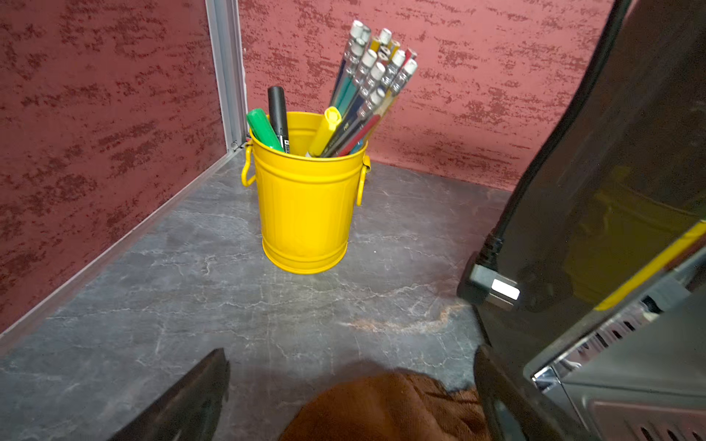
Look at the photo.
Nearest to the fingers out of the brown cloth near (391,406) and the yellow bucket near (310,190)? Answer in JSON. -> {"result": "brown cloth"}
